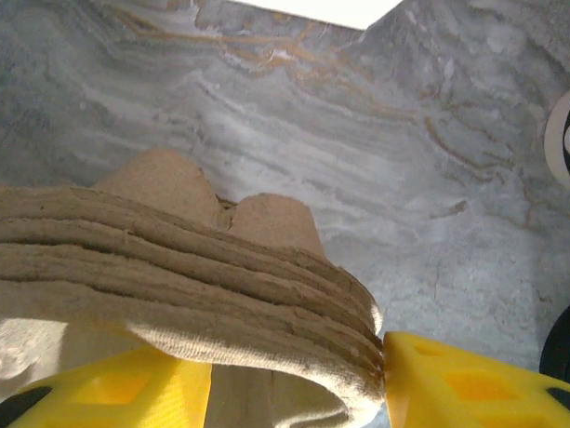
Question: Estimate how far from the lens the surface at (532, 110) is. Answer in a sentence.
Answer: The depth of the surface at (532, 110) is 7.7 inches.

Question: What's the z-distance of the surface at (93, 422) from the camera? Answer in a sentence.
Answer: From the viewpoint of this photo, the surface at (93, 422) is 2.2 inches away.

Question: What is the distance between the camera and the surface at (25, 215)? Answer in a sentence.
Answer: In this image, the depth of the surface at (25, 215) is roughly 2.7 inches.

